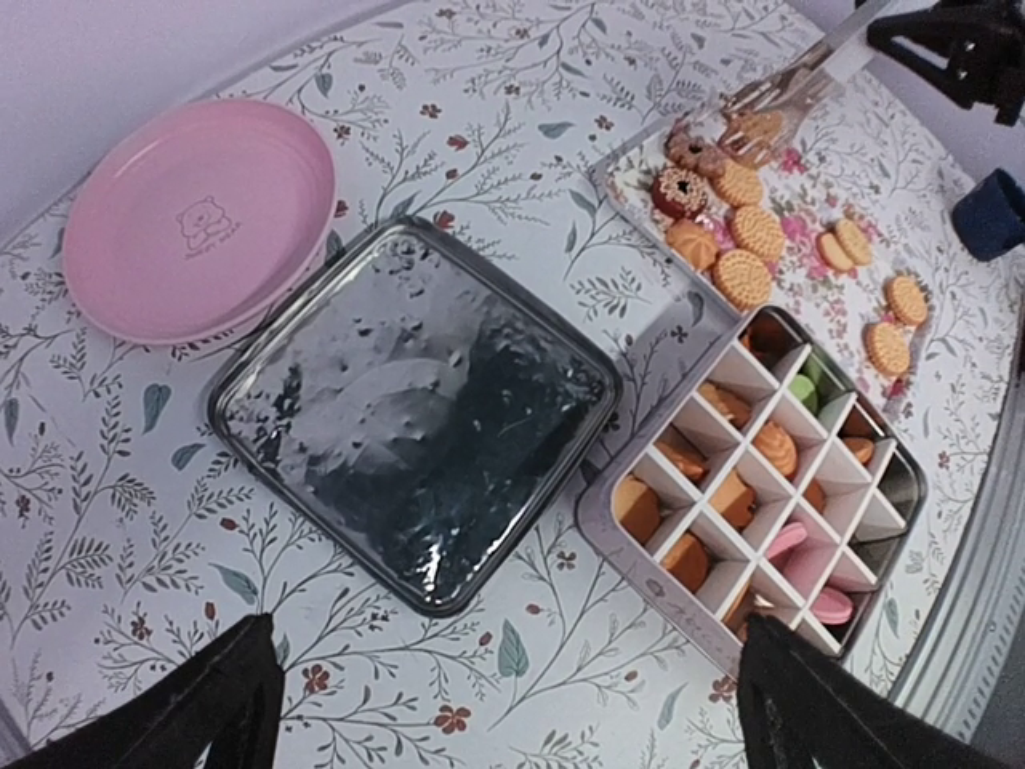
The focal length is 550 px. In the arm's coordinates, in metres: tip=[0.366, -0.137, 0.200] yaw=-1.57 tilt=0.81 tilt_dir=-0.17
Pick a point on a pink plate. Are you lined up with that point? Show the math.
Pink plate: at (197, 223)
Where the gripper would land, going straight down: (447, 599)
Error right in the picture: about -0.180 m
Error up in the picture: about 0.224 m
Picture right, in the arm's axes = (cos(yaw), sin(yaw)) = (cos(-1.57), sin(-1.57)) = (0.001, -1.000)
Picture up, in the arm's axes = (-sin(yaw), cos(yaw)) = (1.000, 0.001)
Move = error right * picture right + error up * picture up = -0.180 * (0.001, -1.000) + 0.224 * (1.000, 0.001) = (0.224, 0.180) m
Goal = tip + move = (0.366, -0.137) + (0.224, 0.180) = (0.590, 0.043) m
Distance to move = sqrt(0.224^2 + 0.180^2) = 0.287 m
Lined up (within 0.02 m)? 0.287 >= 0.02, so no
